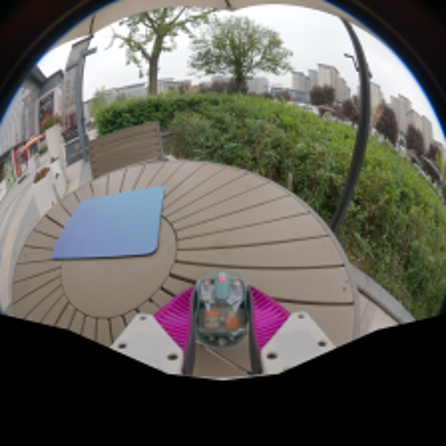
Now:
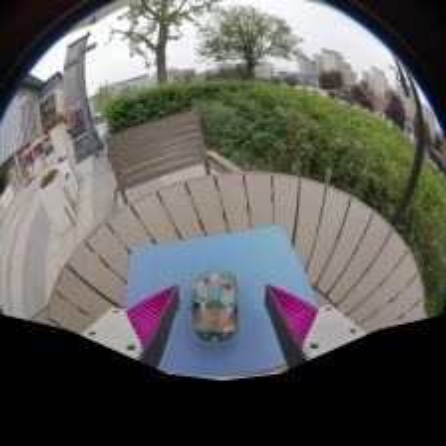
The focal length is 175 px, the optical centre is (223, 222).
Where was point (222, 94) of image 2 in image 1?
[202, 107]
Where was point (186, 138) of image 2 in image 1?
[148, 143]
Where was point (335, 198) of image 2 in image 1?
[230, 172]
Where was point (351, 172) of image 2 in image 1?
[311, 174]
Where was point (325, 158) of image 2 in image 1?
[288, 164]
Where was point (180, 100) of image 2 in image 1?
[165, 112]
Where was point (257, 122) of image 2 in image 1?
[231, 133]
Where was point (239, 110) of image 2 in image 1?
[216, 122]
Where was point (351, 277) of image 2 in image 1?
[205, 217]
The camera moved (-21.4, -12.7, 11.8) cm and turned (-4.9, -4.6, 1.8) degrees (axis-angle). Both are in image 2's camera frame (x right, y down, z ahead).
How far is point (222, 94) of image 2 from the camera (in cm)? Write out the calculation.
In image 1: (202, 107)
Lens distortion: too large to triangulate
Depth ≈ 252.1 cm
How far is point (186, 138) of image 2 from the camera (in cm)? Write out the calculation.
In image 1: (148, 143)
Lens distortion: too large to triangulate
Depth ≈ 79.9 cm
